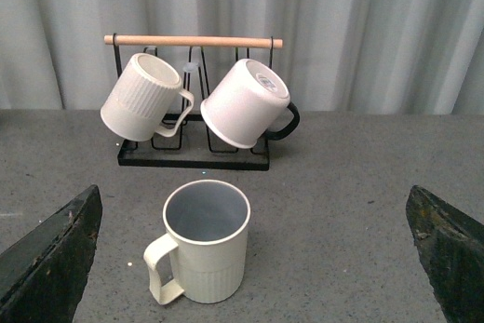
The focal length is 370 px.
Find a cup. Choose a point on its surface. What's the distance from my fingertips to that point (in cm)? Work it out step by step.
Where the fingertips would meet: at (245, 194), depth ≈ 10.0 cm
Cup: at (207, 213), depth ≈ 40.9 cm
Forward = object depth − fingertip depth = 40.9 − 10.0 = 30.9 cm
Right of the fingertips ≈ -1.8 cm
Down from the fingertips ≈ 9.0 cm
Total distance = √(forward² + right² + down²) = √(30.9² + (-1.8)² + 9.0²) = 32.2 cm
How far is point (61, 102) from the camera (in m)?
0.706
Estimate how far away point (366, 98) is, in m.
0.725
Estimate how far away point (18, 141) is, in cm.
60.5
